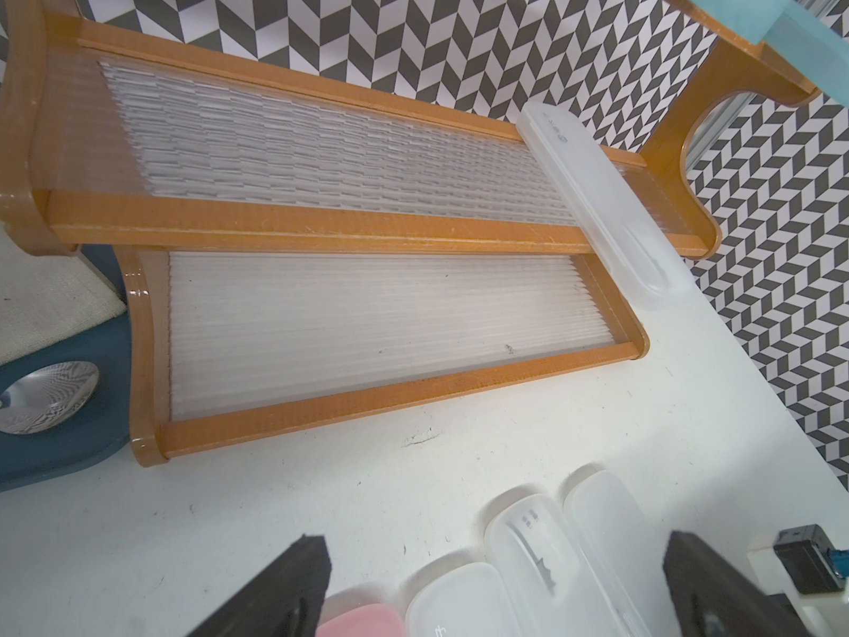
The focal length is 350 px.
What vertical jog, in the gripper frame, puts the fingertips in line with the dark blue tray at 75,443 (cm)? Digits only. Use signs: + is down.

6.7

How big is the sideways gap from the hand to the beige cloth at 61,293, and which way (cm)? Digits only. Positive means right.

-28.5

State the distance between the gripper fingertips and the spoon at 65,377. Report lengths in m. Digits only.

0.291

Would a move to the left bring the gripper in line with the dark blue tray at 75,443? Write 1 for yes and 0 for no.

1

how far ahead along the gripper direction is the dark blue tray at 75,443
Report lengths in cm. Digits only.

10.9

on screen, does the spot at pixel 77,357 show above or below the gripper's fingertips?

above

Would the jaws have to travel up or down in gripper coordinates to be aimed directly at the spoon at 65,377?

down

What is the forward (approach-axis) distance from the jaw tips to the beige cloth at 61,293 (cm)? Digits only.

16.9

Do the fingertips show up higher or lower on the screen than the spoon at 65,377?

lower

